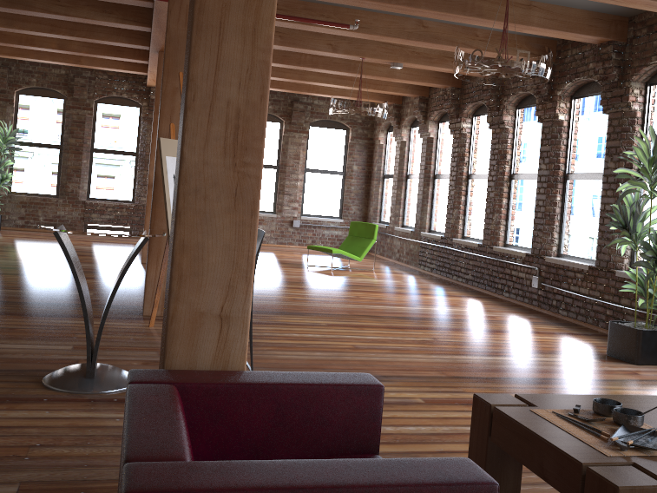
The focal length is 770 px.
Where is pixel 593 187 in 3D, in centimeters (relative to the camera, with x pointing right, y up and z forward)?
(309, 68, 882)

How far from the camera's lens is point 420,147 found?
1455 cm

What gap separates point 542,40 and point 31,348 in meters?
6.91

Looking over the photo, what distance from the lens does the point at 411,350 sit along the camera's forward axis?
643cm

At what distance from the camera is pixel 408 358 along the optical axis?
6.08 metres

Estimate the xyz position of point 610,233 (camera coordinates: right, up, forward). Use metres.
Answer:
(3.05, 0.14, 8.19)

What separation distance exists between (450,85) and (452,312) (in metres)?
4.75

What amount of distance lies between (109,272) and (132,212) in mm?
6203

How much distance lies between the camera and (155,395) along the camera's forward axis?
2.36 metres

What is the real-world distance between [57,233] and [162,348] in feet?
6.19

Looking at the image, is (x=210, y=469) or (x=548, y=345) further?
(x=548, y=345)

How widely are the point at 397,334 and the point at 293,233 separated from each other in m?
9.77

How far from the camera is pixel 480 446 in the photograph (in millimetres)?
2784

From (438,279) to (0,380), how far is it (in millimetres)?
8733

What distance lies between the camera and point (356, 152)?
1691 centimetres

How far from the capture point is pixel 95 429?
387cm

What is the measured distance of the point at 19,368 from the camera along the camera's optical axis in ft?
16.1

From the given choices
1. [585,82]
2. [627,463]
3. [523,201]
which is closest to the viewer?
[627,463]

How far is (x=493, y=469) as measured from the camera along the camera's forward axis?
2.75 m

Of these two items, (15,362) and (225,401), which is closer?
(225,401)

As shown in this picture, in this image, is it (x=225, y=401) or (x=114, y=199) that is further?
(x=114, y=199)

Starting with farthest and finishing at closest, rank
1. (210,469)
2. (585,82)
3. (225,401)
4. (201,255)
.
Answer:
(585,82) → (201,255) → (225,401) → (210,469)

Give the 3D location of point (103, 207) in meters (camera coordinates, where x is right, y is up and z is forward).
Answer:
(-4.54, 0.81, 15.76)
